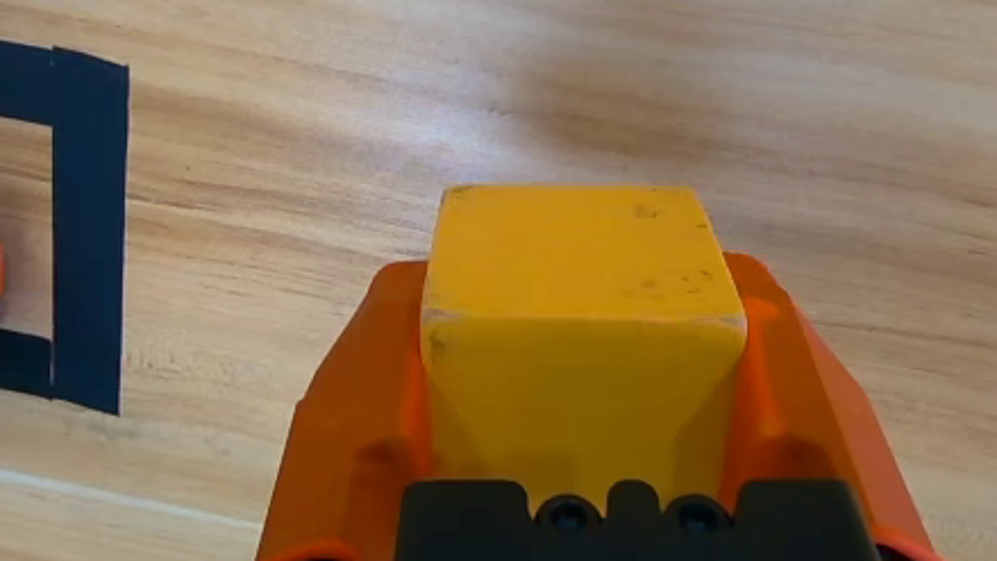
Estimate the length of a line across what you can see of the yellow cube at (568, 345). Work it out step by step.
Actual size ≈ 4.1 cm
Edge pixels: (422, 344), (743, 348)
Apparent size = √((743 − 422)² + (348 − 344)²) = 321 px
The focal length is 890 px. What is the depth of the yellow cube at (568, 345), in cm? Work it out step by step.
Depth = focal length × actual size ÷ apparent size = 890 × 4.1 ÷ 321 = 11.4 cm
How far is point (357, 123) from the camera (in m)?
0.221
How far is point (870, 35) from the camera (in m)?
0.203
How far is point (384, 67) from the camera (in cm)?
21.5
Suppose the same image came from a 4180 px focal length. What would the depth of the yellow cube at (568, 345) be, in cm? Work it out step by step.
Depth = focal length × actual size ÷ apparent size = 4180 × 4.1 ÷ 321 = 53.4 cm
